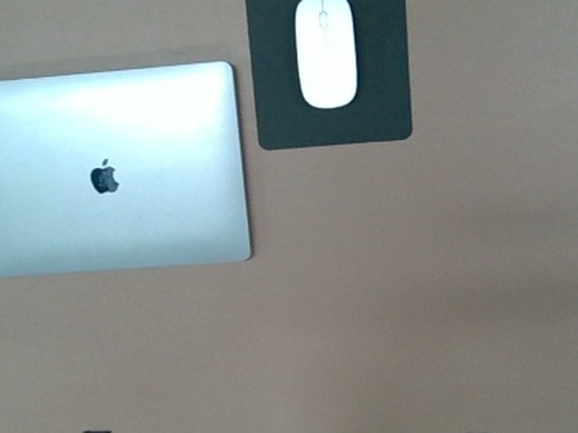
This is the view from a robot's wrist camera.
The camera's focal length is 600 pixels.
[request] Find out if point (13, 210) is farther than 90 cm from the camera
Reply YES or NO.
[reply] NO
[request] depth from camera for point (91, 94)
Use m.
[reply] 0.65
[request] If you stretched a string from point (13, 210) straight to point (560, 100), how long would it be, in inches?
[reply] 24
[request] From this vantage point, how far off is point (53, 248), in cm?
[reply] 68
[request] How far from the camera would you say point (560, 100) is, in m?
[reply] 0.61
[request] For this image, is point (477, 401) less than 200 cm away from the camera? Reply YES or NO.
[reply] YES
